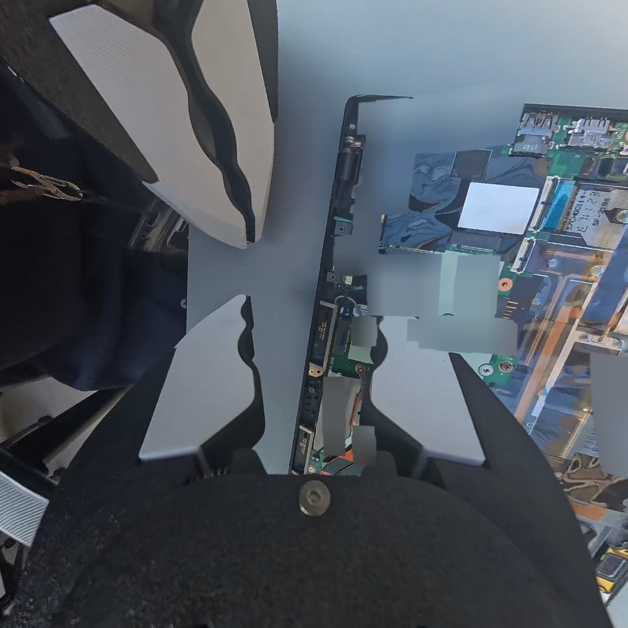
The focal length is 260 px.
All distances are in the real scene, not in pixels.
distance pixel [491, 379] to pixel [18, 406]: 2374 mm
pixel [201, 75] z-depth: 91 mm
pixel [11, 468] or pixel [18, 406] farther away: Pixel [18, 406]
